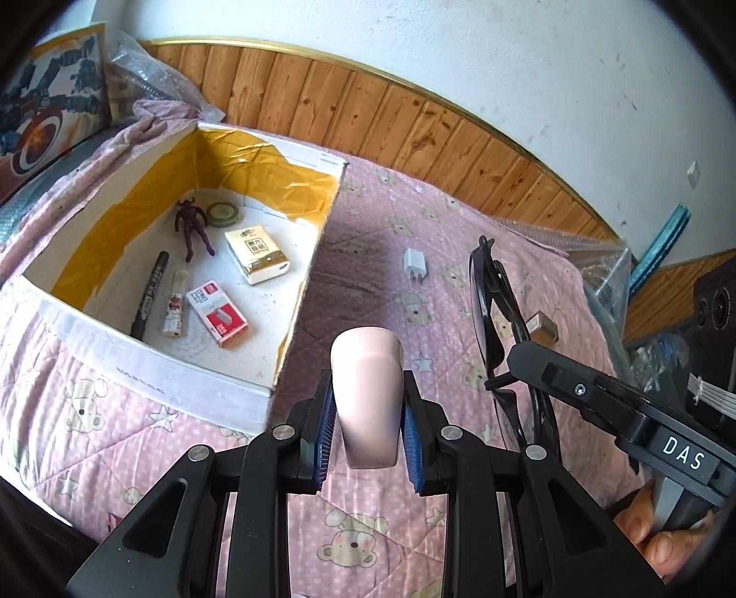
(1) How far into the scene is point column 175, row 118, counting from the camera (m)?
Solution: Around 0.462 m.
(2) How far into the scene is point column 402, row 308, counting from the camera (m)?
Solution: Around 0.377 m.
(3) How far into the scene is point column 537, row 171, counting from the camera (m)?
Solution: Around 0.602 m.
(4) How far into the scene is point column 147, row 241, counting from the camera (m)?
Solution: Around 0.278 m.
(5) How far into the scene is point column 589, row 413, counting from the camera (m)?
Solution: Around 0.081 m.
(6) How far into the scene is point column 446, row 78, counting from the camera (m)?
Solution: Around 0.468 m.
